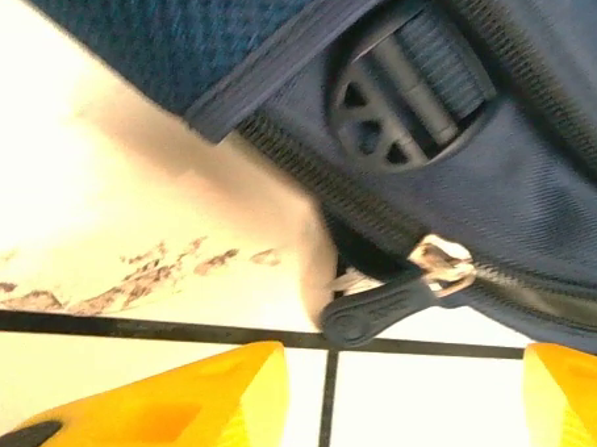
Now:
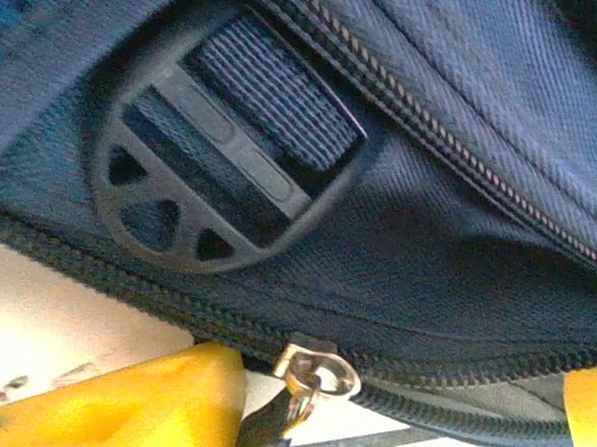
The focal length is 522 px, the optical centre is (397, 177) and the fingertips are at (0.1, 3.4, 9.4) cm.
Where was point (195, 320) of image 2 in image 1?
[370, 208]
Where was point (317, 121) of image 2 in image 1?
[463, 84]
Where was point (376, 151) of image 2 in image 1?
[496, 106]
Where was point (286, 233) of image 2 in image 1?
[438, 153]
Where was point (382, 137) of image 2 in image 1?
[500, 97]
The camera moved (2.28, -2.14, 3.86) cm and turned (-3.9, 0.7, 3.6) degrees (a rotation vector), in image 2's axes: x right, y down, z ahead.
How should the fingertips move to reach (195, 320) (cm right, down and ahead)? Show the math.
Match in image 1: (370, 208)
Lens distortion: small
With the camera's turn undone = (370, 208) rotated by (3.9, -0.7, -3.6) degrees = (365, 174)
Parallax in x = 365 - 195 = 170 px
Pixels from centre = 365 - 397 = -32 px
Depth = (focal length * move right - pixels from centre * move ahead) / parallax = (522 * 2.28 - (-32) * 3.86) / 170 = (1190.16 - (-123.52)) / 170 = 1313.68 / 170 = 7.7 cm
Right of the camera = (x - centre x) * depth / focal length = (195 - 397) * 7.7 / 522 = -3.0 cm
Down from the camera = (y - centre y) * depth / focal length = (320 - 177) * 7.7 / 522 = 2.1 cm
Offset = (right, down, depth) - fingertips = (-3.0, 2.1, 7.7) - (0.1, 3.4, 9.4) = (-3.1, -1.3, -1.7) cm
Would closing now pinch that exact spot? no
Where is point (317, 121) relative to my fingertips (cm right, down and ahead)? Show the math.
Match in image 1: (463, 84)
Lens distortion: small
With the camera's turn undone = (463, 84) rotated by (3.9, -0.7, -3.6) degrees = (450, 43)
Parallax in x = 450 - 317 = 133 px
Pixels from centre = 450 - 397 = 53 px
Depth = (focal length * move right - pixels from centre * move ahead) / parallax = (522 * 2.28 - 53 * 3.86) / 133 = (1190.16 - 204.58) / 133 = 985.58 / 133 = 7.4 cm
Right of the camera = (x - centre x) * depth / focal length = (317 - 397) * 7.4 / 522 = -1.1 cm
Down from the camera = (y - centre y) * depth / focal length = (121 - 177) * 7.4 / 522 = -0.8 cm
Offset = (right, down, depth) - fingertips = (-1.1, -0.8, 7.4) - (0.1, 3.4, 9.4) = (-1.2, -4.2, -2.0) cm
Would closing now pinch that exact spot? no
